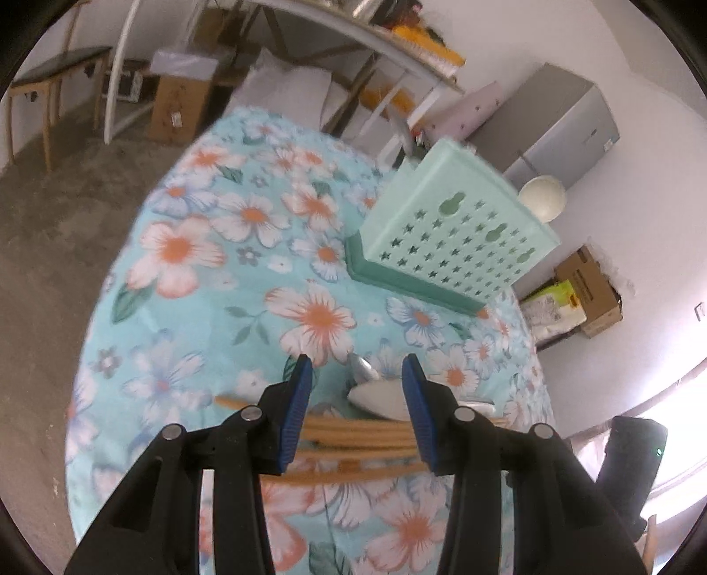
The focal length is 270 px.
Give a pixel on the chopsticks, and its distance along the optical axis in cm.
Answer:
(358, 436), 13.9 cm

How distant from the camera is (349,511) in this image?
116mm

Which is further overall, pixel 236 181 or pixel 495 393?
pixel 495 393

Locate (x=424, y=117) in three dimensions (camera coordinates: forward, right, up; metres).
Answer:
(1.733, 0.555, 1.403)

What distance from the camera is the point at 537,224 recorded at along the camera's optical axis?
20.2 centimetres

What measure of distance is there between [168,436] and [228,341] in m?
0.079

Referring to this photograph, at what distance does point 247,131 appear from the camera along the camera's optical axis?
0.262 m

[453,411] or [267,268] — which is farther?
[267,268]

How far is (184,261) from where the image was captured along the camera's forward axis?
0.142 meters

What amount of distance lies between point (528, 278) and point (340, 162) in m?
2.092

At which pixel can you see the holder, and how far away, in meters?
(455, 235), 0.211 meters

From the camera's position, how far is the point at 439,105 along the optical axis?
164.9cm

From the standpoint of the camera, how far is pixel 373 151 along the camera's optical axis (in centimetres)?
147.6

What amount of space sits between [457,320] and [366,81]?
5.752 feet

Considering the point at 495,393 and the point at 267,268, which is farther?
the point at 495,393

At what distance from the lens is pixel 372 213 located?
23.4 cm

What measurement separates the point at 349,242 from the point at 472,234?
114mm

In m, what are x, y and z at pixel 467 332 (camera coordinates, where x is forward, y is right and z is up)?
(0.268, 0.120, -0.036)

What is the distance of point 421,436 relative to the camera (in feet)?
0.262
